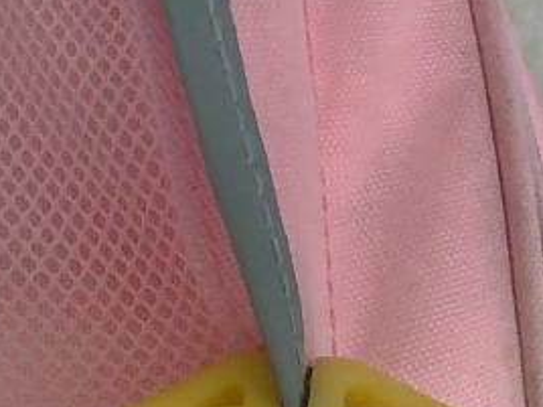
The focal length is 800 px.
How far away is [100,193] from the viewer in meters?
0.112

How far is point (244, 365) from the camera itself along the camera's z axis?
90 millimetres

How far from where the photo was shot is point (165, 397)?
8.3 centimetres

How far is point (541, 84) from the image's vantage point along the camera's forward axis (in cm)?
43.9

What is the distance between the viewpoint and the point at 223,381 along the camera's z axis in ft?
0.282
